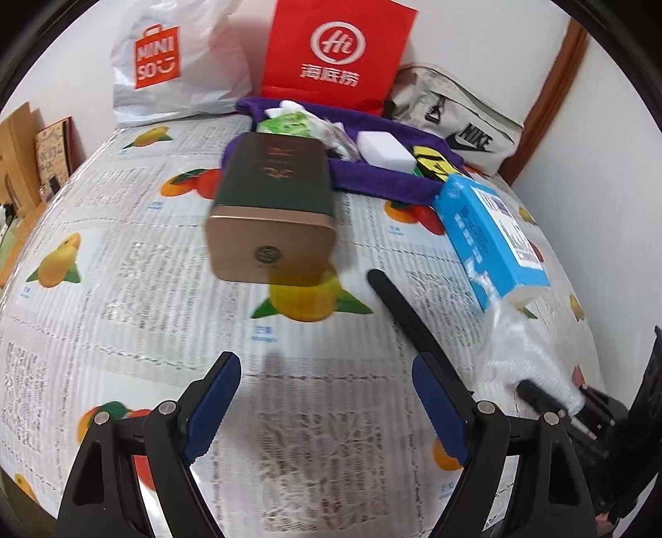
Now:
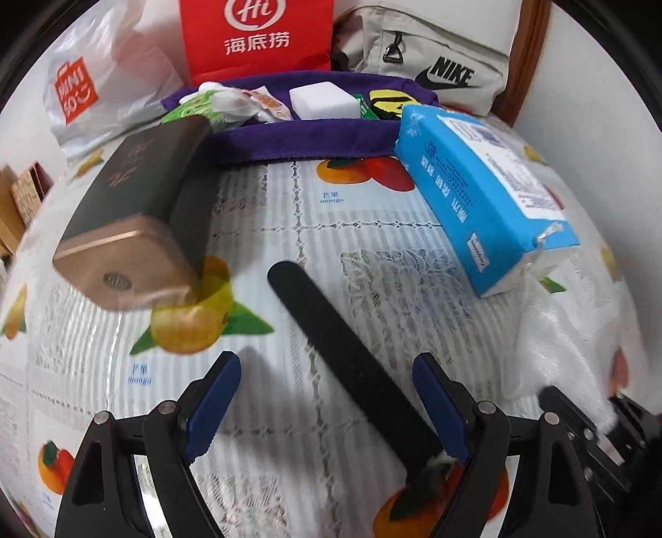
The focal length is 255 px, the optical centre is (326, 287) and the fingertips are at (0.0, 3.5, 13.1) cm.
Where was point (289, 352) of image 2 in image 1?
[383, 327]
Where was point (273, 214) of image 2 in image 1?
[359, 233]
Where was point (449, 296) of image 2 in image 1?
[466, 308]
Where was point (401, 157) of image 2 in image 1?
[438, 210]
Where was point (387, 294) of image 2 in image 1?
[433, 301]
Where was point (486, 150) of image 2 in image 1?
[499, 217]
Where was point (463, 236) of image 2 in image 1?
[478, 272]
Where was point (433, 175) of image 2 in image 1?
[462, 228]
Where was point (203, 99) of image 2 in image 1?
[295, 119]
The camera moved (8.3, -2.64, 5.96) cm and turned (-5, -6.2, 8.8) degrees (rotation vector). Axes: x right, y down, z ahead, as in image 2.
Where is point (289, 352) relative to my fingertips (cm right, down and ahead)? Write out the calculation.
In image 1: (383, 327)
Lens distortion: small
Without the rotation = (383, 327) rotated by (5, 6.2, -8.8) degrees = (416, 294)
Shift in x = 416 - 289 = 127 px
Pixels from centre = 416 - 326 = 90 px
Depth = (focal length × move right - pixels from centre × move ahead) / shift = (255 × 8.3 - 90 × 5.96) / 127 = (2116.5 - 536.4) / 127 = 1580.1 / 127 = 12.4 cm
Right of the camera = (x - centre x) × depth / focal length = (289 - 326) × 12.4 / 255 = -1.8 cm
Down from the camera = (y - centre y) × depth / focal length = (352 - 287) × 12.4 / 255 = 3.2 cm
Offset = (right, down, depth) - fingertips = (-1.8, 3.2, 12.4) - (0.0, 3.5, 13.1) = (-1.8, -0.3, -0.7) cm
Would closing now pinch that exact spot? yes
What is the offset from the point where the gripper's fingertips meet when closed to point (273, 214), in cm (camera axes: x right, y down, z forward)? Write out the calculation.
In image 1: (359, 233)
Lens distortion: small
Without the rotation = (359, 233) rotated by (5, 6.2, -8.8) degrees = (378, 201)
Shift in x = 378 - 273 = 105 px
Pixels from centre = 378 - 326 = 52 px
Depth = (focal length × move right - pixels from centre × move ahead) / shift = (255 × 8.3 - 52 × 5.96) / 105 = (2116.5 - 309.92) / 105 = 1806.58 / 105 = 17.2 cm
Right of the camera ≈ -3.8 cm
Down from the camera ≈ -5.2 cm
Offset = (right, down, depth) - fingertips = (-3.8, -5.2, 17.2) - (0.0, 3.5, 13.1) = (-3.8, -8.7, 4.1) cm
Would closing now pinch that exact spot? no
